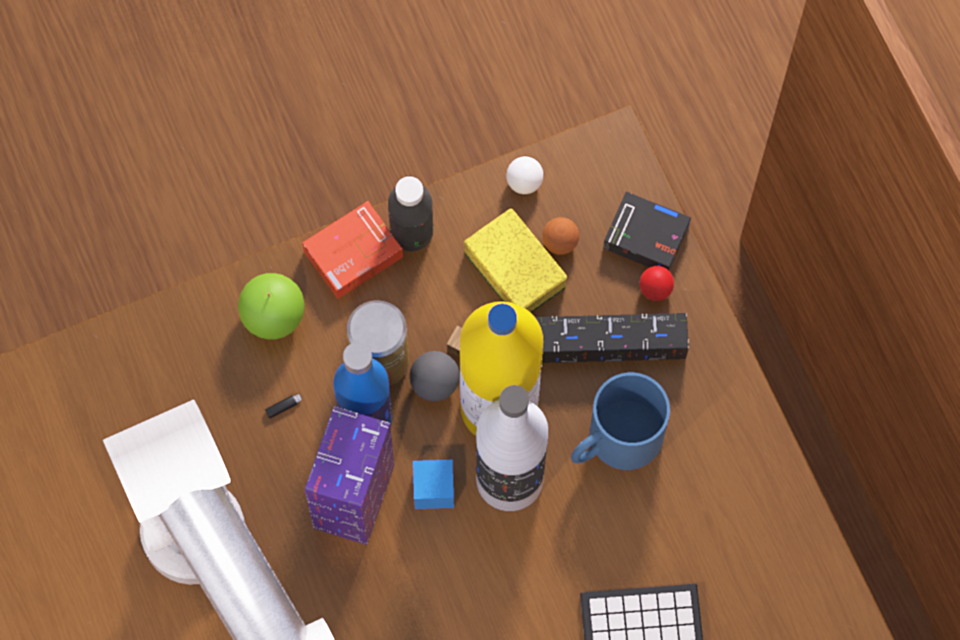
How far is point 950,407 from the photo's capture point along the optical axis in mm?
3128

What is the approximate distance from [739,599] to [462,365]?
1.381ft

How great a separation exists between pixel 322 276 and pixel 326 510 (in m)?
0.320

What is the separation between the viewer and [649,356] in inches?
117.00

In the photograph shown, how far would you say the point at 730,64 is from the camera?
3.885 meters

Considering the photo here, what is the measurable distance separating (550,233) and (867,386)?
0.651 m

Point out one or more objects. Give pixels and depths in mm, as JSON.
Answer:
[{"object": "can", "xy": [382, 336], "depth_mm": 2864}]

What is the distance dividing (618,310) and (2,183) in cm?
119.8

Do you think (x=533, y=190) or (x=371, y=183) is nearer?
(x=533, y=190)

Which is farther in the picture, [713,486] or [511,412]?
[713,486]

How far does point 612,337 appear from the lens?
9.681 feet

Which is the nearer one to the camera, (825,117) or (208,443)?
(208,443)

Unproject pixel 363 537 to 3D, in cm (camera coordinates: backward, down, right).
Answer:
(-288.3, 24.1, -12.9)

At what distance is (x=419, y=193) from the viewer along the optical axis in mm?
2910

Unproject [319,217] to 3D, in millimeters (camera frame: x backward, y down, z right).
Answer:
(-3802, -150, -234)

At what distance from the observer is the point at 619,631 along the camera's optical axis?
286.5 centimetres

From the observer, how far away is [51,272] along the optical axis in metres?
3.773

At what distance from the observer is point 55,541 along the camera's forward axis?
2.913m
